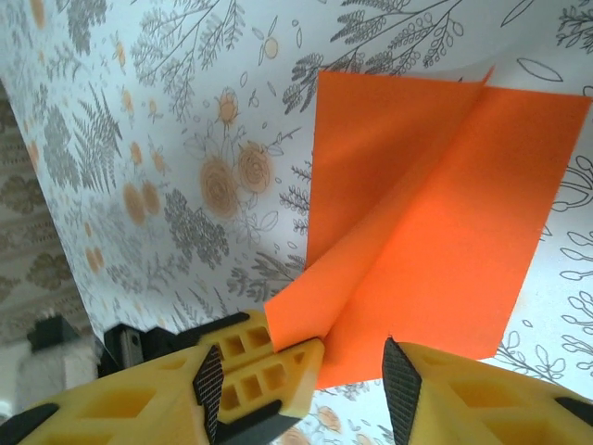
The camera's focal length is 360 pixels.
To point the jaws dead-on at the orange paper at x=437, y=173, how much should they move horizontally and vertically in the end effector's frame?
It's 5.1 centimeters right and 3.1 centimeters up.
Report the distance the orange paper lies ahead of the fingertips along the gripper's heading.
The orange paper is 5.9 centimeters ahead.
